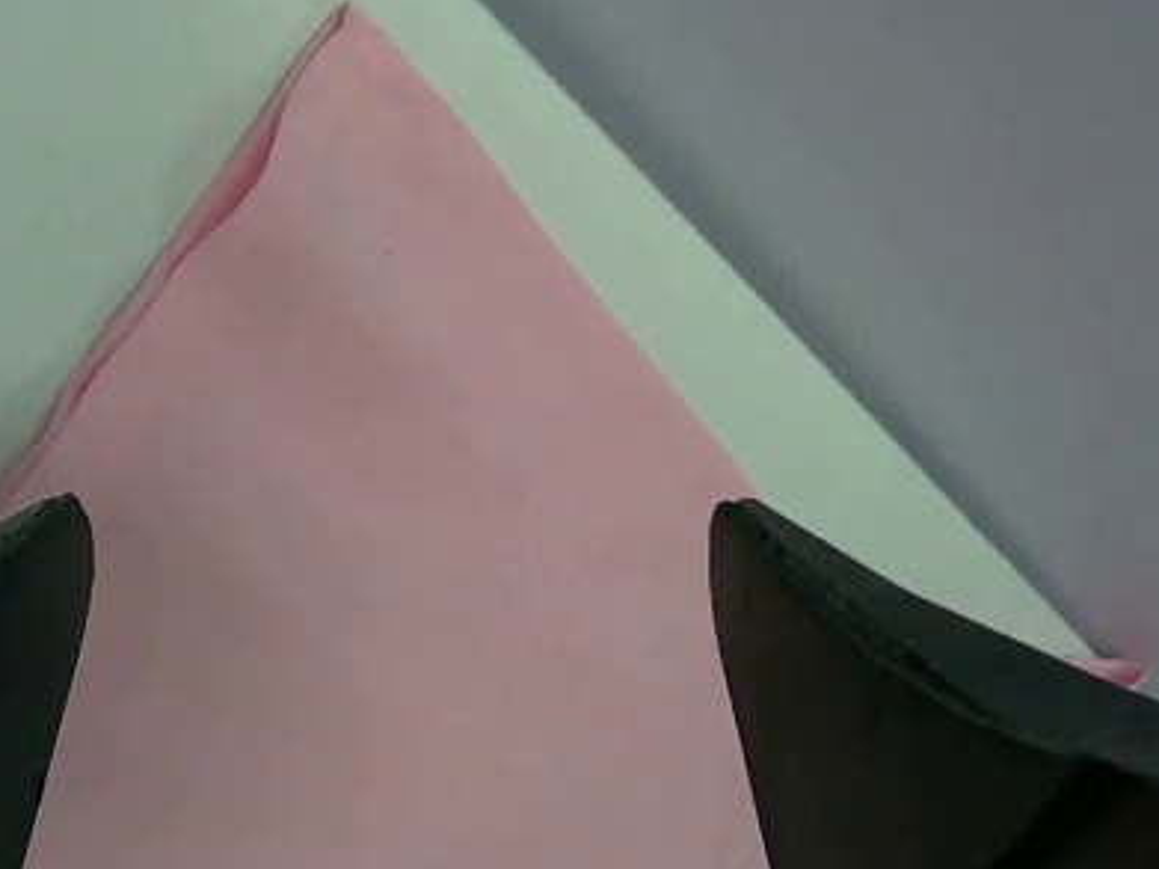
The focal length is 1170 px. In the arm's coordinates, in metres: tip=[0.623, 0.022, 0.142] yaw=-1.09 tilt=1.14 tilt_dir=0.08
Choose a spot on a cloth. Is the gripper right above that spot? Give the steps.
Cloth: pixel (398, 811)
Where the gripper would land: (56, 505)
Gap right in the picture ~ 0.091 m
Gap up in the picture ~ -0.074 m
Picture right, in the arm's axes = (cos(yaw), sin(yaw)) = (cos(-1.09), sin(-1.09)) = (0.462, -0.887)
Picture up, in the arm's axes = (-sin(yaw), cos(yaw)) = (0.887, 0.462)
Move = gap right * picture right + gap up * picture up = 0.091 * (0.462, -0.887) + (-0.074) * (0.887, 0.462) = (-0.024, -0.115) m
New position = tip + move = (0.623, 0.022) + (-0.024, -0.115) = (0.599, -0.093) m
Length of the move = sqrt((-0.024)**2 + (-0.115)**2) = 0.117 m
Lined up (within 0.02 m)? 0.117 >= 0.02, so no
